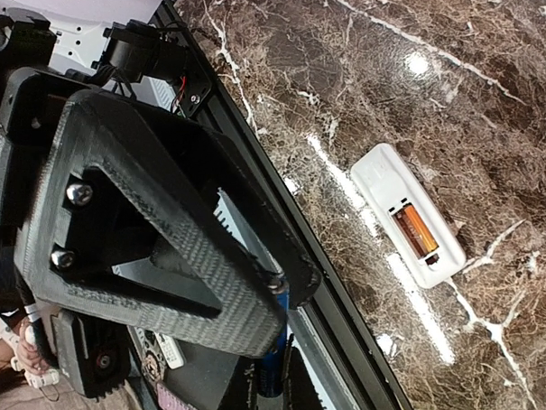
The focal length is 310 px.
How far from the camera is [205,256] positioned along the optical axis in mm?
68

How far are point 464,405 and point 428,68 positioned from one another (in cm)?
32.6

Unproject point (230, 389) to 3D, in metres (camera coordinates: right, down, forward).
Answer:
(-0.011, 0.047, 0.068)

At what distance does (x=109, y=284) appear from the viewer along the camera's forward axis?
0.078 metres

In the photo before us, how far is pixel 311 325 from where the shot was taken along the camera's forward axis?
0.324 m

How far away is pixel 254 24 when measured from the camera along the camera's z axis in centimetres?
36.6

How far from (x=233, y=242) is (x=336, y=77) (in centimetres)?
27.9

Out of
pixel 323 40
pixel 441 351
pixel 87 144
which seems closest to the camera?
pixel 87 144

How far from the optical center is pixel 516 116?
19.6 centimetres

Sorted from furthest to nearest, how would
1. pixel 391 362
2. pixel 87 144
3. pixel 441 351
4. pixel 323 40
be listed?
pixel 323 40 > pixel 391 362 > pixel 441 351 > pixel 87 144

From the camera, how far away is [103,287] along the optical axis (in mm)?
75

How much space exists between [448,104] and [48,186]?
0.285 metres

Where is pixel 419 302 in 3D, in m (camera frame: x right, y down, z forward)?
(0.135, 0.090, 0.255)

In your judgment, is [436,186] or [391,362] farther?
[391,362]

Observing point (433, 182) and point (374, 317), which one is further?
point (374, 317)

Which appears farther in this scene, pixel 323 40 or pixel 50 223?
pixel 323 40

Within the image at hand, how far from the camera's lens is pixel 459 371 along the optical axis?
226 mm

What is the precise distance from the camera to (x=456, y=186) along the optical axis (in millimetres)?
235

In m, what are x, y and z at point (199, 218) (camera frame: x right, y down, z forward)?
(-0.017, 0.003, 0.069)

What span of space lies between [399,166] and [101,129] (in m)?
0.239

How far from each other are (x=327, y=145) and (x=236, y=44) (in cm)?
20.6

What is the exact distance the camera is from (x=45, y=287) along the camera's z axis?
7.4 centimetres

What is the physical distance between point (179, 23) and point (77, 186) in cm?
52.2
